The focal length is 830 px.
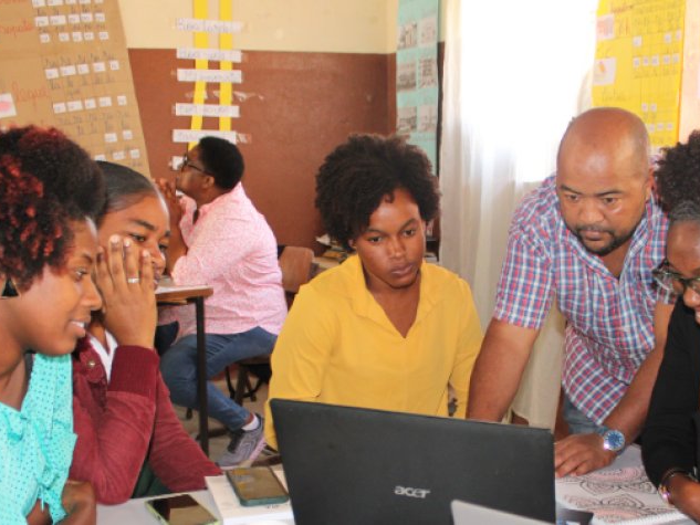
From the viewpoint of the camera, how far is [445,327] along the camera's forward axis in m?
2.17

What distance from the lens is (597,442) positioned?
175 centimetres

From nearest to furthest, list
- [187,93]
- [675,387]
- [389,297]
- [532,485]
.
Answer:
[532,485] → [675,387] → [389,297] → [187,93]

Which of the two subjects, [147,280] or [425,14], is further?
[425,14]

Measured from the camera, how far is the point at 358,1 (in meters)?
5.82

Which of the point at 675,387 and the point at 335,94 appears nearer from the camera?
the point at 675,387

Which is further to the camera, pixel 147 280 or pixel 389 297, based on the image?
pixel 389 297

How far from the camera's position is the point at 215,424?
4.64m

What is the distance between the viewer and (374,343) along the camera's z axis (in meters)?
2.07

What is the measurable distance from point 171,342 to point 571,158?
2634 millimetres

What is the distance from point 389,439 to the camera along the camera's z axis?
1.18 meters

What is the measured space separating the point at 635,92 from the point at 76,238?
8.58ft

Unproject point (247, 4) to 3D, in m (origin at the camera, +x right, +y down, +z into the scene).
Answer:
(-0.69, -1.73, 5.56)

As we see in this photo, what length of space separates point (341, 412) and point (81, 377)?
77cm

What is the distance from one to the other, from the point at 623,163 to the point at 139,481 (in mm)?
1334

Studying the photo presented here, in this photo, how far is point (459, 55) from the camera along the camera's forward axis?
15.3 feet

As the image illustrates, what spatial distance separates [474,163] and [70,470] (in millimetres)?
3356

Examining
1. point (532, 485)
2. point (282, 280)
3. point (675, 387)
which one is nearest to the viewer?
point (532, 485)

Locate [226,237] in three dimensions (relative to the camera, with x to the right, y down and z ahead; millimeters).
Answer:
(-591, -121, 3951)

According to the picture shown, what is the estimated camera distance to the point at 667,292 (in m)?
2.00

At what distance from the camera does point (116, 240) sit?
1845 millimetres

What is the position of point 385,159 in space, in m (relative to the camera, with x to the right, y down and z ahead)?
(0.09, -0.27, 2.19)

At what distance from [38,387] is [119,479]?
25cm
